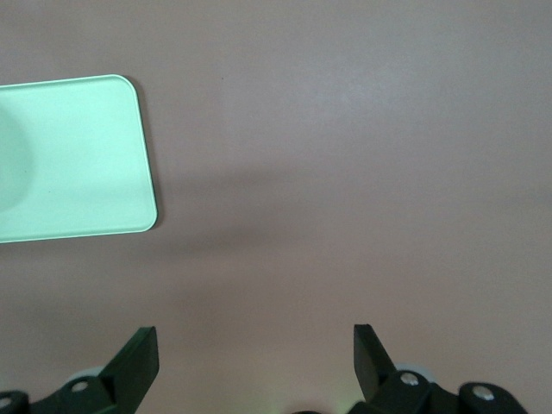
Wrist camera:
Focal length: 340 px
Q: Which one is closer to the lens, the spot at 341,296 or the spot at 430,25, in this image?
A: spot at 430,25
Q: Estimate how far from the lens the tray at 69,155 is. Measure in cm.
A: 57.2
Q: What's the distance to the spot at 20,45 from the camera position? Measure in cm.
A: 53.6
Q: depth of the spot at 97,21
Measure in cm.
A: 52.4
